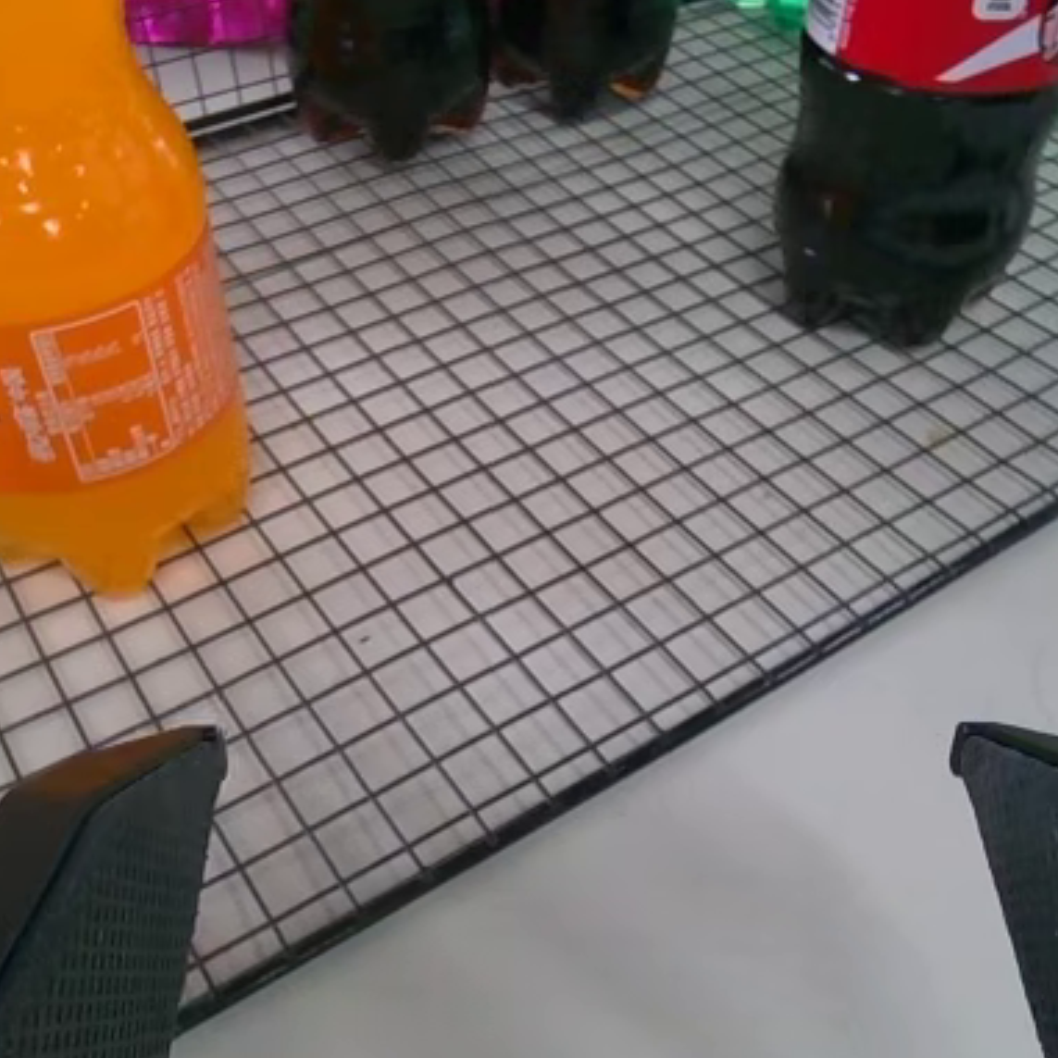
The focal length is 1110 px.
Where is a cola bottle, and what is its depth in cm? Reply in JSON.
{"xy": [931, 79], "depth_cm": 21.7}
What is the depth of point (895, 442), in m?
0.257
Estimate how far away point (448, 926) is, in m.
0.180
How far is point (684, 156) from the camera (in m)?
0.342
